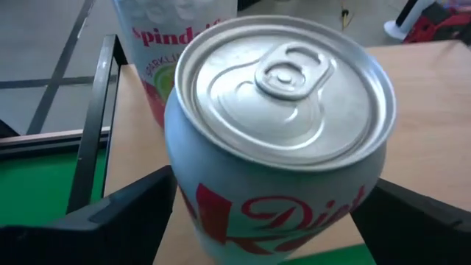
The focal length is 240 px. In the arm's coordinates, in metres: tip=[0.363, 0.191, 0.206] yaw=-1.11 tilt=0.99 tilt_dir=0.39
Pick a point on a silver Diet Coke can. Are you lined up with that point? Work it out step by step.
Silver Diet Coke can: pixel (283, 133)
Where the gripper would land, going straight down: (259, 176)
Gap right in the image ≈ -0.004 m
Gap up in the image ≈ -0.015 m, ignoring height (the point only appears above the landing spot because of the viewpoint)
Image right, in the arm's axes = (cos(yaw), sin(yaw)) = (cos(-1.11), sin(-1.11)) = (0.445, -0.896)
Image up, in the arm's axes = (-sin(yaw), cos(yaw)) = (0.896, 0.445)
Move = gap right * image right + gap up * image up = -0.004 * (0.445, -0.896) + (-0.015) * (0.896, 0.445) = (-0.015, -0.003) m
New position = tip + move = (0.363, 0.191) + (-0.015, -0.003) = (0.348, 0.188) m
Distance to move = sqrt((-0.015)^2 + (-0.003)^2) = 0.015 m
Lined up (within 0.02 m)? 0.015 < 0.02, so yes
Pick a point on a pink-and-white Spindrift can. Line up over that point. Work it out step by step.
Pink-and-white Spindrift can: pixel (173, 44)
Where the gripper would land, going straight down: (259, 176)
Gap right in the image ≈ -0.044 m
Gap up in the image ≈ 0.053 m
Image right, in the arm's axes = (cos(yaw), sin(yaw)) = (cos(-1.11), sin(-1.11)) = (0.445, -0.896)
Image up, in the arm's axes = (-sin(yaw), cos(yaw)) = (0.896, 0.445)
Move = gap right * image right + gap up * image up = -0.044 * (0.445, -0.896) + 0.053 * (0.896, 0.445) = (0.028, 0.063) m
New position = tip + move = (0.363, 0.191) + (0.028, 0.063) = (0.391, 0.254) m
Distance to move = sqrt(0.028^2 + 0.063^2) = 0.069 m
Lined up before the move (within 0.02 m)? 0.069 >= 0.02, so no
